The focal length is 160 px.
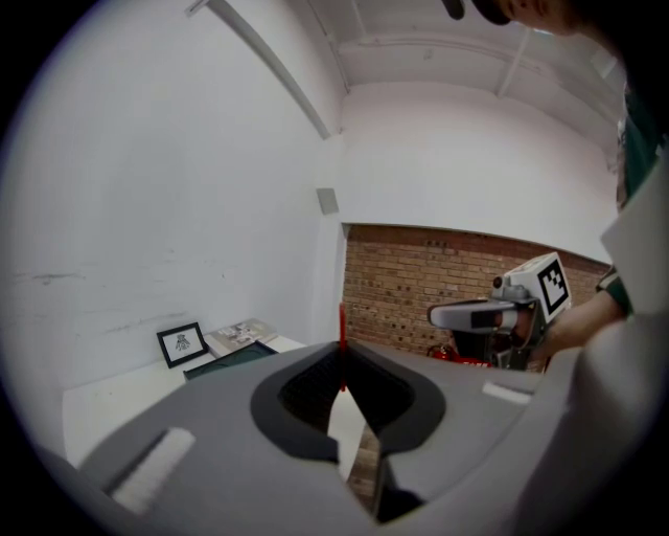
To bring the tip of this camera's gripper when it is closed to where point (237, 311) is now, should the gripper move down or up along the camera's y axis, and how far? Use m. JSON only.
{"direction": "down", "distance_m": 0.138}

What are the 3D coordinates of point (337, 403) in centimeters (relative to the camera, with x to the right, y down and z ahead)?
(0.4, 35.3, 33.7)

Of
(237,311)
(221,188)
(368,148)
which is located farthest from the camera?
(368,148)

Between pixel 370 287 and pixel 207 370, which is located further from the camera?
pixel 370 287

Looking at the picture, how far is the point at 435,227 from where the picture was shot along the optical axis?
103.8cm

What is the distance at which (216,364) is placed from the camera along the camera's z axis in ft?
1.02

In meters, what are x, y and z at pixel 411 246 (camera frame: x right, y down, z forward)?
(0.622, -0.177, 1.216)

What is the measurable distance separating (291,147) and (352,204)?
23.81 inches

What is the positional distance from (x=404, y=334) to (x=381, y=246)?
790 millimetres

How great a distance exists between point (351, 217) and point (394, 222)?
1.072 feet

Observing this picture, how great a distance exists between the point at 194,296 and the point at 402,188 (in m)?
1.37

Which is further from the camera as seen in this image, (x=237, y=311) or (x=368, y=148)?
(x=368, y=148)

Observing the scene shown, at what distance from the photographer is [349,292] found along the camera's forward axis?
140.1 cm

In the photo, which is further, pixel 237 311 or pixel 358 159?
pixel 358 159

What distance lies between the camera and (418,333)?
1.21m

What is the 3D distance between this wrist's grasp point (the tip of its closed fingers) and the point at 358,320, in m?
1.35

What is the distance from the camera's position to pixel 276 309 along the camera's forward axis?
0.86 metres

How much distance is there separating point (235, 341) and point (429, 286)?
132.7 cm

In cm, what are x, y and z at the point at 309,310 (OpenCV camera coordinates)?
(-20.6, 34.2, 124.3)

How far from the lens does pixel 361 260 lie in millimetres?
1362

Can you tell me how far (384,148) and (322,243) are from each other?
37.53 inches

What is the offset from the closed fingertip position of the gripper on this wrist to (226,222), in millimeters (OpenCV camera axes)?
(-431, -231, 420)

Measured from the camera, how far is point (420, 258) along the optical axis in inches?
47.03

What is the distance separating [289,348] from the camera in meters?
0.57

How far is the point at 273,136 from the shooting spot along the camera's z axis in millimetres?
642

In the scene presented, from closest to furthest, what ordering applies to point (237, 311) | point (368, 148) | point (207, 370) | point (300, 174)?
point (207, 370)
point (237, 311)
point (300, 174)
point (368, 148)

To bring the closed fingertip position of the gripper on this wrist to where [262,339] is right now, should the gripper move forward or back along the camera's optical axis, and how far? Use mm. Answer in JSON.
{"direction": "forward", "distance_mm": 439}
